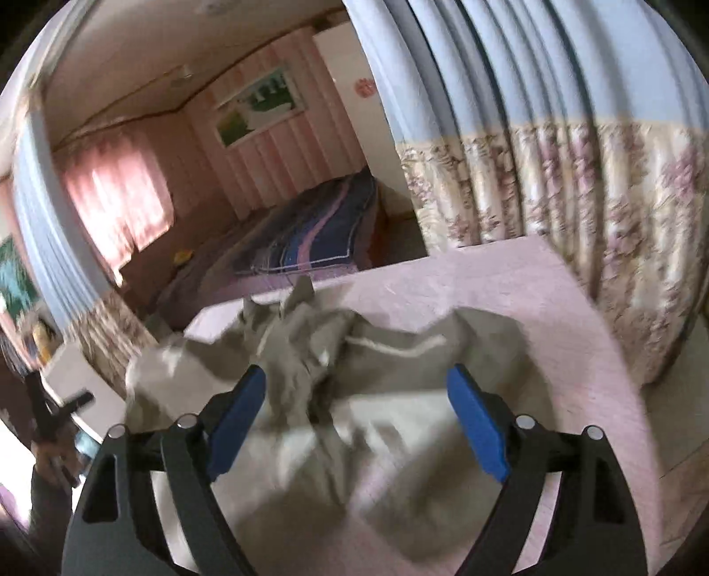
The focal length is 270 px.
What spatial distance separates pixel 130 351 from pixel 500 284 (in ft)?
5.876

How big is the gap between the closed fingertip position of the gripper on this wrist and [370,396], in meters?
0.205

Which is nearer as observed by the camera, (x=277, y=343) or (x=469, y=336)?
(x=469, y=336)

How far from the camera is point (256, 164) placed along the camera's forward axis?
3.152 meters

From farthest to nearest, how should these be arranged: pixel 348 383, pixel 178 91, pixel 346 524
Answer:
pixel 178 91 → pixel 348 383 → pixel 346 524

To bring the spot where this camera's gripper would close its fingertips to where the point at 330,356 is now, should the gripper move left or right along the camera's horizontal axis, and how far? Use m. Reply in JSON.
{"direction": "left", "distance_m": 0.037}

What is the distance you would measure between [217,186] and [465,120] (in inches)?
153.85

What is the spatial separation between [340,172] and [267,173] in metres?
0.988

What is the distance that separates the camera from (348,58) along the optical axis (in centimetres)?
182.7

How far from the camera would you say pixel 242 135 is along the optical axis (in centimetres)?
292.0

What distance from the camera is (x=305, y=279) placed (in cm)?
58.7

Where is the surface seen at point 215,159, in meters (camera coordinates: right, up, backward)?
(-1.970, 1.850, -3.154)

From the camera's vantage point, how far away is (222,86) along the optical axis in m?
2.481

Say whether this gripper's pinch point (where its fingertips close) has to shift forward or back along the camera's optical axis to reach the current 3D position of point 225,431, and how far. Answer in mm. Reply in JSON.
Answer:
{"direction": "back", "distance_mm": 53}

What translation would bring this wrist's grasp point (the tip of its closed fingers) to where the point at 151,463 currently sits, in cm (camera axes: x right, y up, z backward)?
(-6.7, -1.9, 7.3)

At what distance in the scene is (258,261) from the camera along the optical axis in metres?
1.644

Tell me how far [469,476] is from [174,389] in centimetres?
44.3

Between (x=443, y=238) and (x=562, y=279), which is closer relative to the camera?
(x=562, y=279)

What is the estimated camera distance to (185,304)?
1.950 meters

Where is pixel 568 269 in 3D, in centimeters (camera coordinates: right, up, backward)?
(37.2, 3.8, -36.9)

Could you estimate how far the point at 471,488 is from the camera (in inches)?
7.60

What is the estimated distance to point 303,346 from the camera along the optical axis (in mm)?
417

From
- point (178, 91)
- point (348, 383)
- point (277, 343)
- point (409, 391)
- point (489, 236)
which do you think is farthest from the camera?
point (178, 91)

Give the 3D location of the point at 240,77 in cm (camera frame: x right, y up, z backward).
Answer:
(-144.1, 268.1, -241.5)

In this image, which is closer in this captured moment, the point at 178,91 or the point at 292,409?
the point at 292,409

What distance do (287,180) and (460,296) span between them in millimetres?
3331

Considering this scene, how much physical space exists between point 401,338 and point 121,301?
5.115 ft
